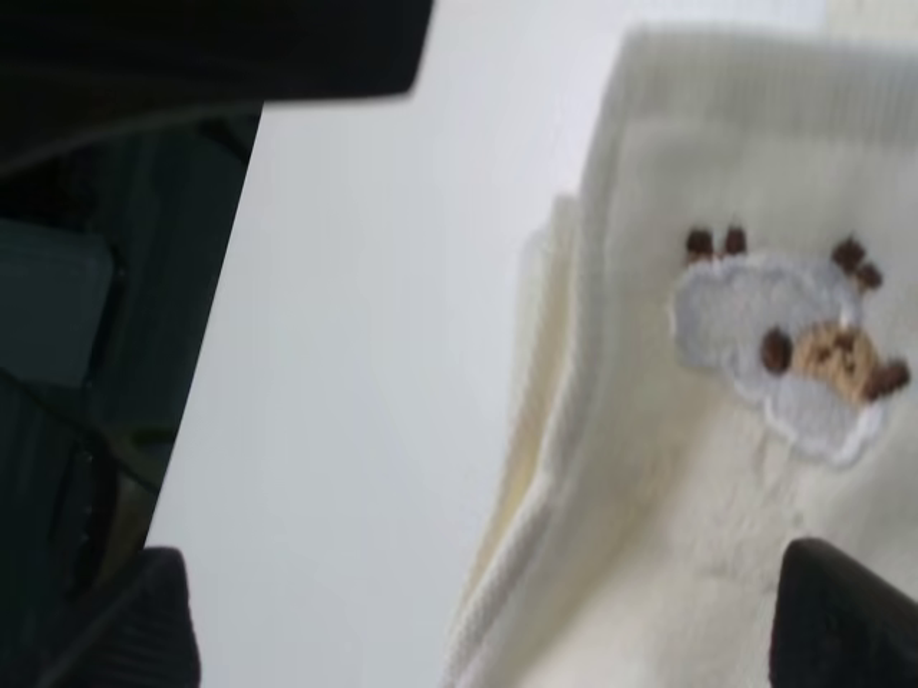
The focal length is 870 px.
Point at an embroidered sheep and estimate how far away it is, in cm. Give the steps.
Pixel: (781, 351)
Endpoints: (687, 241), (892, 393)
Span in the image = sqrt((892 - 687)^2 + (393 - 241)^2) = 255 px
Physical span ≈ 4.0 cm
Depth = focal length * physical span / span in the image = 870 * 4.0 / 255 = 13.6 cm
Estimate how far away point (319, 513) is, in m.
0.341
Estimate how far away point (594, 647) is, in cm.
16.4
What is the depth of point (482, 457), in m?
0.258
